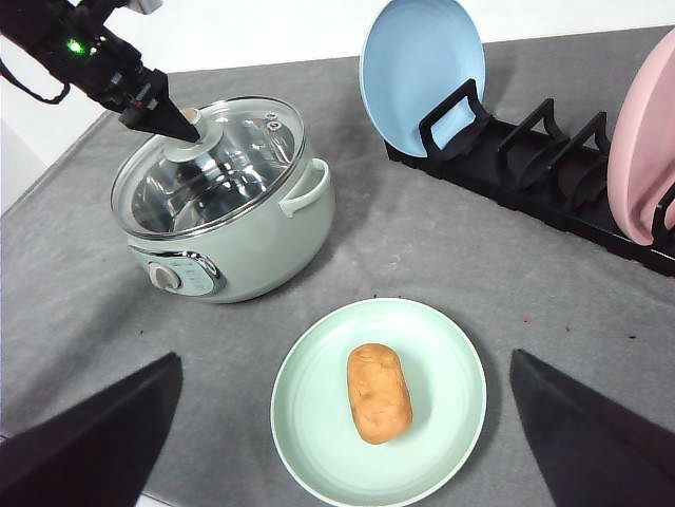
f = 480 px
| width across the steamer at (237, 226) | 21.9 cm. |
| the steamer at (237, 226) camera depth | 47.7 cm. |
